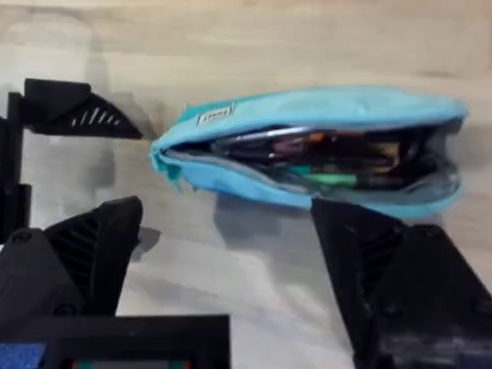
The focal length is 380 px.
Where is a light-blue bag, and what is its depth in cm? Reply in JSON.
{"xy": [355, 109], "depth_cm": 24.3}
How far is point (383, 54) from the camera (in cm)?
31.6
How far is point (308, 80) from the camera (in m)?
0.34
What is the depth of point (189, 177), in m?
0.30
